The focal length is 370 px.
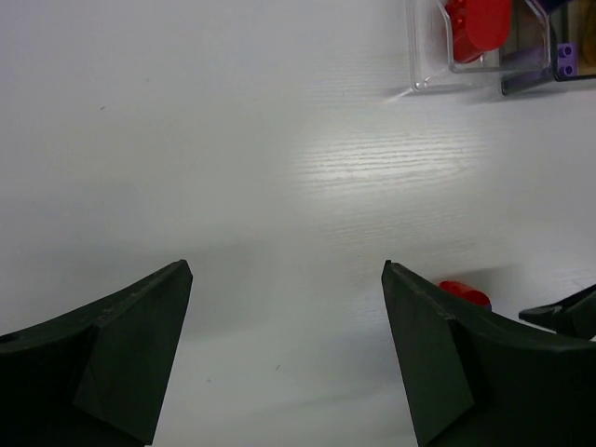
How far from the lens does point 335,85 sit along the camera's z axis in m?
0.309

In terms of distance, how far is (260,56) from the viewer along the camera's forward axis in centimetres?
29.8

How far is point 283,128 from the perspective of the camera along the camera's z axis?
1.005ft

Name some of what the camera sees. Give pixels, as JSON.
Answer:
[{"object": "clear bin", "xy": [430, 65]}, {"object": "red lego", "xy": [464, 291]}]

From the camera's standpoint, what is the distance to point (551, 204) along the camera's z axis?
0.350 meters

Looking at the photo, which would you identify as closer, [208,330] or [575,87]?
[208,330]

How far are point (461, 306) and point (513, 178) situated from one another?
0.301 m

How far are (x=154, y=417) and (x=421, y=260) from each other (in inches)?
10.76

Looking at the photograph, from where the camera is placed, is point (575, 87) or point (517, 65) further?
point (575, 87)

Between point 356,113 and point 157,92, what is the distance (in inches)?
6.45

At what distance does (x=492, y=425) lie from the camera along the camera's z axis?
0.225 feet

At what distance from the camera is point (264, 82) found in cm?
30.1

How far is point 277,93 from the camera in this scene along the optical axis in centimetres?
30.3

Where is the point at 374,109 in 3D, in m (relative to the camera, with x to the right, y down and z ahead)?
(0.064, -0.099, 0.316)

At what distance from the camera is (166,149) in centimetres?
29.5

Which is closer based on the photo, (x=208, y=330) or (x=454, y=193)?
(x=208, y=330)

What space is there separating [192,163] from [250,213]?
0.062 meters

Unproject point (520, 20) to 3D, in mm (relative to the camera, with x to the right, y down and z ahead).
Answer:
(175, -163, 288)
